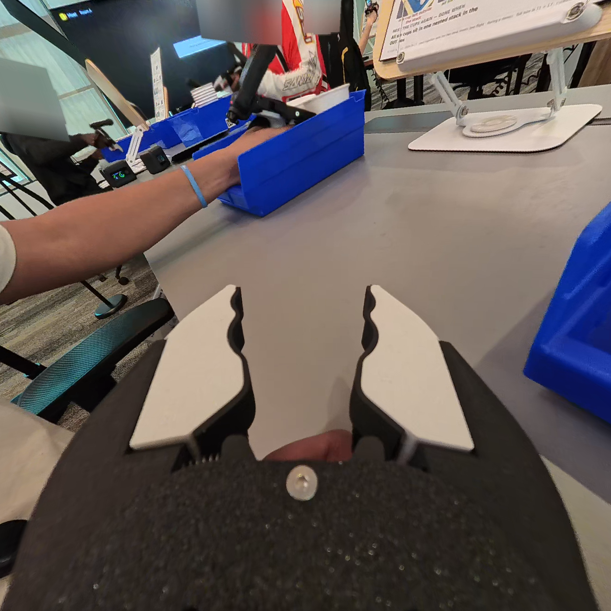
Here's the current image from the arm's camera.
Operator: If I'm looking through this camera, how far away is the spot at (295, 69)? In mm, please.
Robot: 1129 mm.
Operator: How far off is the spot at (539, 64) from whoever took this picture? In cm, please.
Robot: 234.3 cm.
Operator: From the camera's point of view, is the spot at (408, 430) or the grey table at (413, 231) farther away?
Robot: The grey table at (413, 231).
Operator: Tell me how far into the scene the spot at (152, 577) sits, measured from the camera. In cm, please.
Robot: 3.9 cm.
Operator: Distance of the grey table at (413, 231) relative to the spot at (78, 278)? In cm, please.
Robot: 45.3 cm.
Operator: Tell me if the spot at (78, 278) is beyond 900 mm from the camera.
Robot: Nope.
